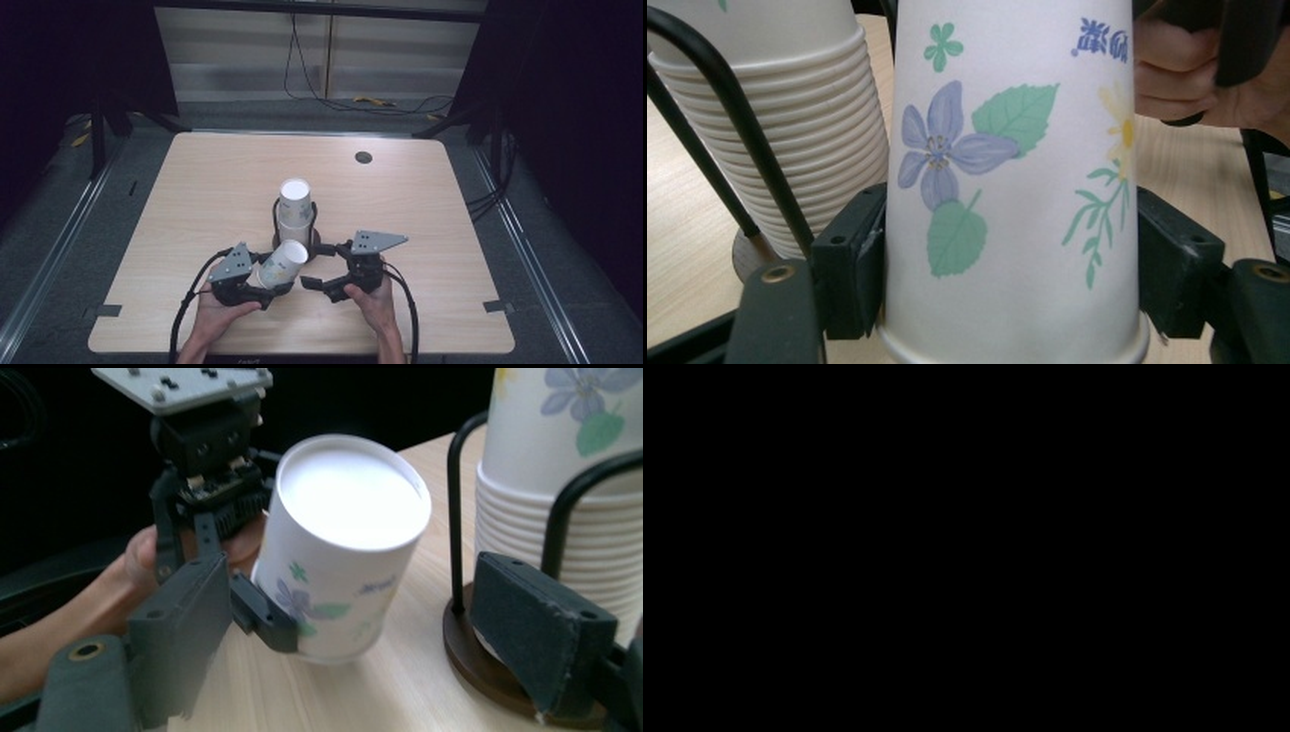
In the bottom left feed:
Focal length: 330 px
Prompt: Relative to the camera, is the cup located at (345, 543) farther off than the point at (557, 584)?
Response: Yes.

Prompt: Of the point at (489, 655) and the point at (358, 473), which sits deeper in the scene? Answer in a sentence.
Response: Seen from the camera, of the point at (489, 655) and the point at (358, 473) the further one is the point at (489, 655).

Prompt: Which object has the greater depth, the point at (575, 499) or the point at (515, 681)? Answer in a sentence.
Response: Measured from the camera, the farther of the point at (575, 499) and the point at (515, 681) is the point at (515, 681).

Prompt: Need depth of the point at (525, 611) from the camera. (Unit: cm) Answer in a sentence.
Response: The range from the camera to the point at (525, 611) is 7.4 cm.

